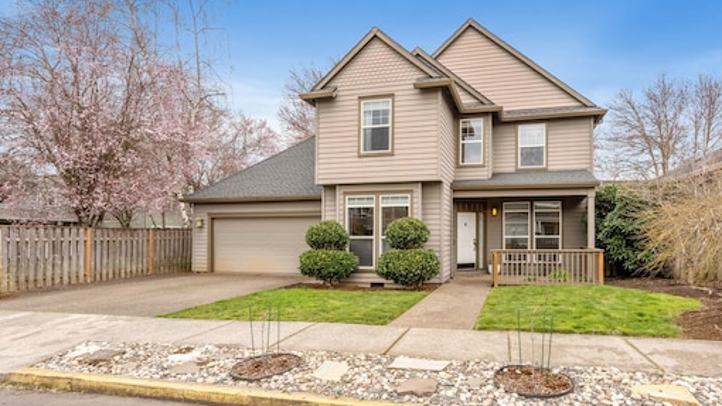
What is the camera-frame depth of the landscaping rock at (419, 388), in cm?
408.2
